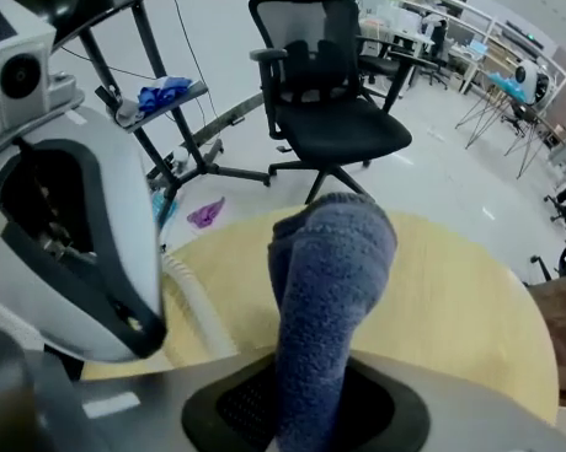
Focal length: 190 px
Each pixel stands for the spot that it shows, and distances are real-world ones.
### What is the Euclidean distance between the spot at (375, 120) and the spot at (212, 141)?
Roughly 1.179m.

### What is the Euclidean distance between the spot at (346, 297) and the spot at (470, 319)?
Roughly 0.159m.

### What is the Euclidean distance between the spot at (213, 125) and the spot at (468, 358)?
Roughly 1.760m.

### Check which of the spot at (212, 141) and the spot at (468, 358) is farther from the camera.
That's the spot at (212, 141).

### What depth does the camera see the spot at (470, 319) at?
About 0.100m.

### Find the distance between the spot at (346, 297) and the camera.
About 0.059m from the camera.

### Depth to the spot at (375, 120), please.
Depth: 0.698m.

